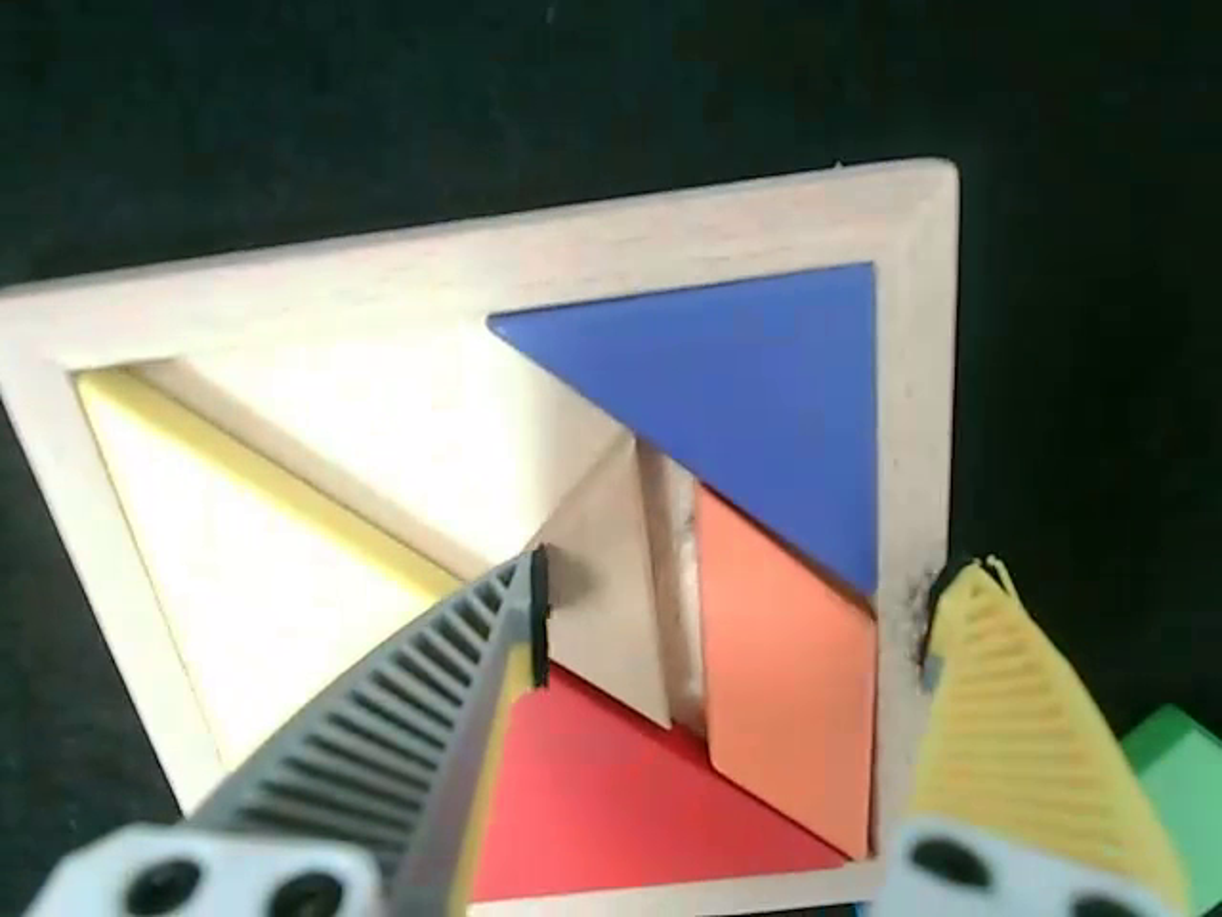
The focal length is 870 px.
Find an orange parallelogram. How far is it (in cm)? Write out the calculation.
Pixel: (783, 669)
Edge pixels: (703, 676), (875, 667)
Span in pixels = √((875 − 703)² + (676 − 667)²) = 172 px
Physical span ≈ 2.5 cm
Distance from the camera = focal length × physical span ÷ span in pixels = 870 × 2.5 ÷ 172 = 12.6 cm
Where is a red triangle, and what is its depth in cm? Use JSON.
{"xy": [611, 812], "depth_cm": 14.0}
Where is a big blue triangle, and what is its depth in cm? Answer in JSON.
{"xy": [736, 375], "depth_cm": 11.2}
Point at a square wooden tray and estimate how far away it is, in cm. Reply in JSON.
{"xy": [478, 249], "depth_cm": 10.7}
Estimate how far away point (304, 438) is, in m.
0.120
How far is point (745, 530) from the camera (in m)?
0.120
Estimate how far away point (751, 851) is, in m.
0.143
